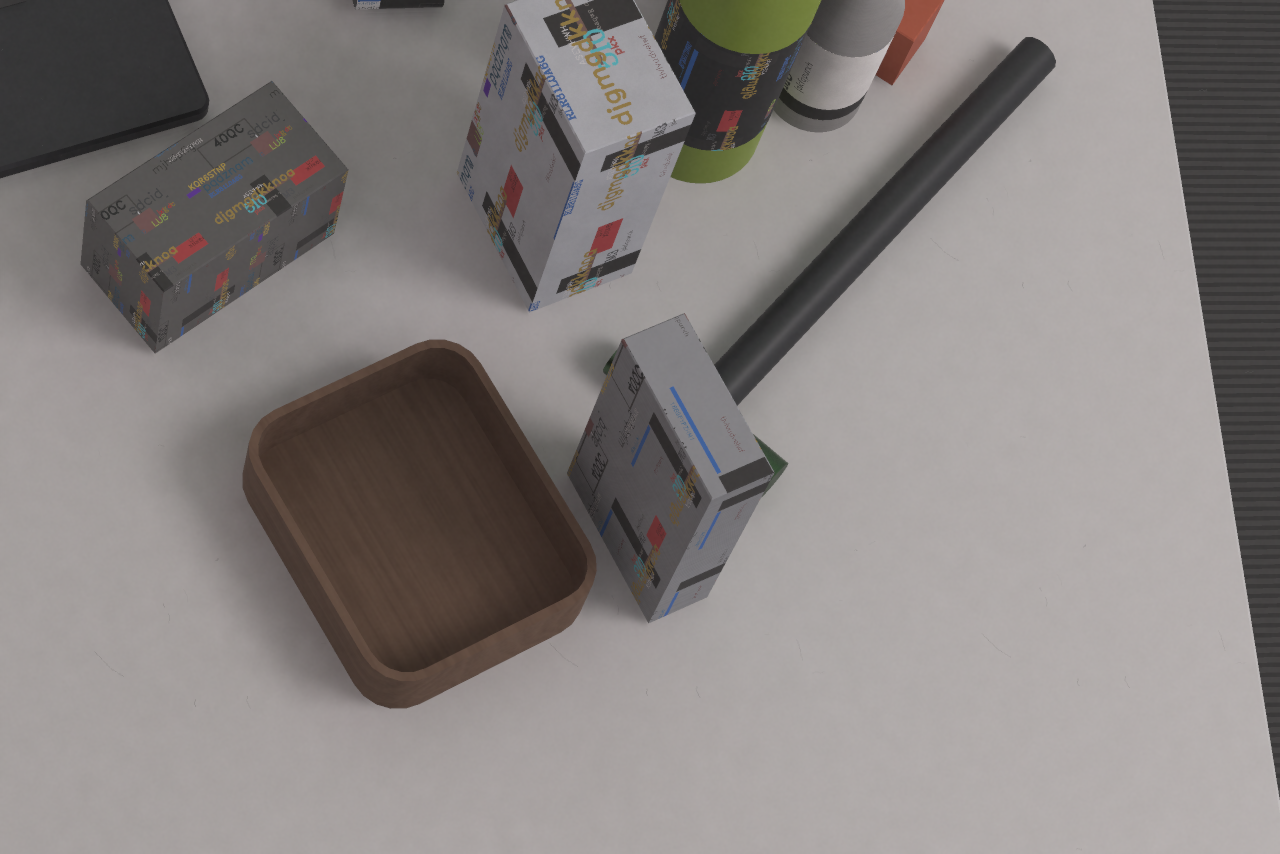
<question>Could you estimate how far the tray at (x=417, y=523) is from the camera? (in meters) A rough figure will do.</question>
<answer>Approx. 2.0 m</answer>
<question>Could you estimate how far the hammer at (x=879, y=225) is from the camera? (in meters) A rough figure will do.</question>
<answer>Approx. 2.1 m</answer>
<question>Could you estimate how far the box at (x=668, y=468) is from the camera? (in meters) A rough figure will do.</question>
<answer>Approx. 1.9 m</answer>
<question>Could you estimate how far pixel (x=429, y=510) is from the camera? (in meters) A rough figure will do.</question>
<answer>Approx. 2.0 m</answer>
<question>Could you estimate how far pixel (x=617, y=665) is from the camera? (in meters) A rough figure will do.</question>
<answer>Approx. 2.0 m</answer>
<question>Could you estimate how far pixel (x=863, y=399) is from the camera? (in meters) A rough figure will do.</question>
<answer>Approx. 2.0 m</answer>
<question>I want to know how far pixel (x=668, y=485) is from the camera. (in meters) A rough figure will do.</question>
<answer>Approx. 1.9 m</answer>
<question>How far back from the lens is pixel (x=22, y=390)? (in meters) A rough figure will do.</question>
<answer>Approx. 2.0 m</answer>
